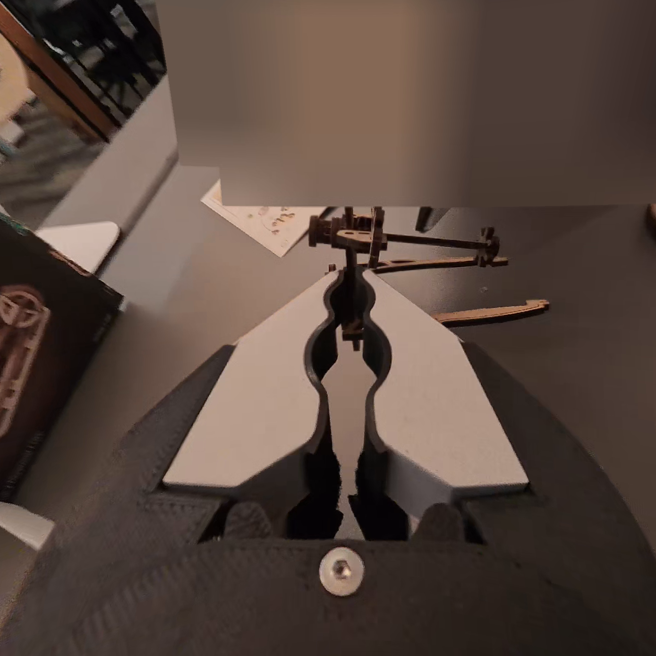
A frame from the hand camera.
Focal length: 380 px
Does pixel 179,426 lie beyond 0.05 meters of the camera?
Yes
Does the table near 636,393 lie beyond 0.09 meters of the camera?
Yes
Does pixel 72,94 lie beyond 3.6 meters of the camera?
No
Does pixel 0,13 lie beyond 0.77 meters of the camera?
Yes
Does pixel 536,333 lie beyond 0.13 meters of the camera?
Yes
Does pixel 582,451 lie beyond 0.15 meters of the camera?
No
